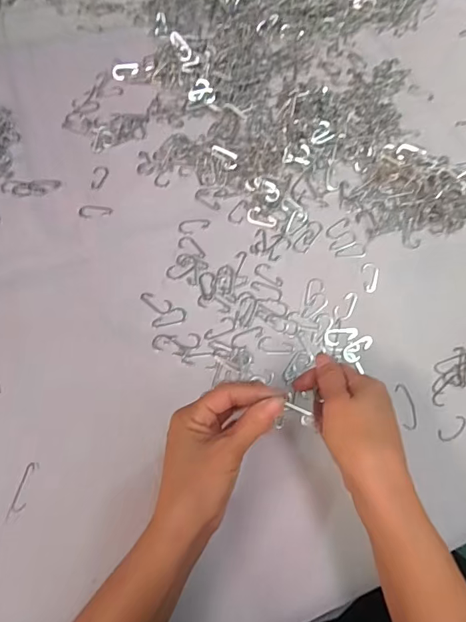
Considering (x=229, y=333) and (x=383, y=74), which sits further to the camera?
(x=383, y=74)

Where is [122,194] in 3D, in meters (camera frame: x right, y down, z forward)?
(-0.132, -0.139, 0.517)

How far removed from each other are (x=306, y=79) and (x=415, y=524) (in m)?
0.577

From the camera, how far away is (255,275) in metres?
0.475

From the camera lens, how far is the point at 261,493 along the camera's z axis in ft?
1.246

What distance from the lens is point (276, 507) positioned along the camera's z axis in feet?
1.234

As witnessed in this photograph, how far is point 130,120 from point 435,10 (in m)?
0.540

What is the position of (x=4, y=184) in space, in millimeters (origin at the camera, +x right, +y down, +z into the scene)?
(-267, -149, 507)

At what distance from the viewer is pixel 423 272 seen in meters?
0.490

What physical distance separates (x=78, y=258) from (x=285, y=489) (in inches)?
12.58

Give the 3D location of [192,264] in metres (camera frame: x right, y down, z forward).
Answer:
(-0.045, -0.052, 0.476)

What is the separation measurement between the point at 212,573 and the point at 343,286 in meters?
0.303

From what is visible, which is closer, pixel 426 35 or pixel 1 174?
pixel 1 174

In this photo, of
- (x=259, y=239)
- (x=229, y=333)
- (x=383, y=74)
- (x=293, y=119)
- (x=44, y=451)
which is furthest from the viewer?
(x=383, y=74)

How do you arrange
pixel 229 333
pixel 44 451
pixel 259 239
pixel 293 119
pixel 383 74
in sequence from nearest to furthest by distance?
pixel 44 451
pixel 229 333
pixel 259 239
pixel 293 119
pixel 383 74

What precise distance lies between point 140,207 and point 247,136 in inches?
6.76

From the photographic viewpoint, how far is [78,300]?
1.480 feet

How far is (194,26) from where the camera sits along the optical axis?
2.137 ft

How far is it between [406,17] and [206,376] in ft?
2.156

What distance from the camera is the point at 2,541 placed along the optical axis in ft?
1.171

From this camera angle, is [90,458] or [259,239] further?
[259,239]

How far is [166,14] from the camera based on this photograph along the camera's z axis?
65.2 centimetres

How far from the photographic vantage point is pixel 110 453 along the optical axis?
1.309 feet
